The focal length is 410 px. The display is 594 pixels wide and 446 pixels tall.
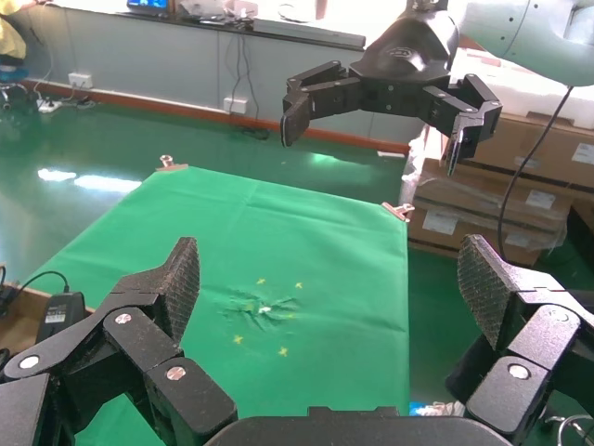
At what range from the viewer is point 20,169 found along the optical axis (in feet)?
7.55

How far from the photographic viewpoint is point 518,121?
61.64 inches

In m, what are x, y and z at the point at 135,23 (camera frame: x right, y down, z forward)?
(-1.108, -1.372, 2.801)

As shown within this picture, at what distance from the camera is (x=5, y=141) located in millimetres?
2578

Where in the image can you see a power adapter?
(62,311)

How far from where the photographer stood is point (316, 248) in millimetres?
730

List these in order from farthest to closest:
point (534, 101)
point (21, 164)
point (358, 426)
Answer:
point (21, 164) > point (534, 101) > point (358, 426)

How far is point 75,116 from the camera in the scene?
299.1 centimetres

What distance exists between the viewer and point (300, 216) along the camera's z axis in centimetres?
81.5

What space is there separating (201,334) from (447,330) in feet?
4.23

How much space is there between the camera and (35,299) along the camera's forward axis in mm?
523

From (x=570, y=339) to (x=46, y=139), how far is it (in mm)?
3099

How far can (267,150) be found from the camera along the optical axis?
8.987ft

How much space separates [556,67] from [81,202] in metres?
2.13

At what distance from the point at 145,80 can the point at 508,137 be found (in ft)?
8.27

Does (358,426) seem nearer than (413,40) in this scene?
Yes

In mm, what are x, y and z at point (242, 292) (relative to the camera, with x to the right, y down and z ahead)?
(-84, 108, 628)

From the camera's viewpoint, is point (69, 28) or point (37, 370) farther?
point (69, 28)
